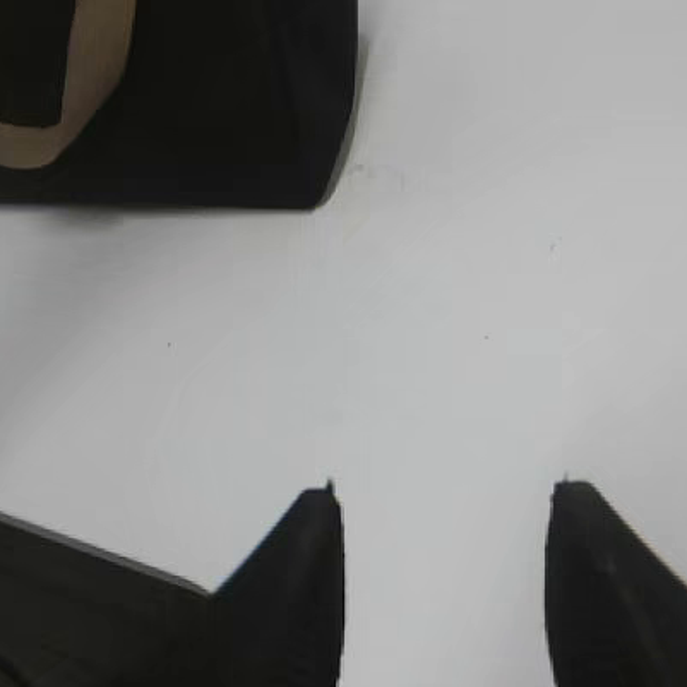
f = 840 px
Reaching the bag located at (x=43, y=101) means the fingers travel 0.181 m to the left, 0.028 m up and 0.316 m forward.
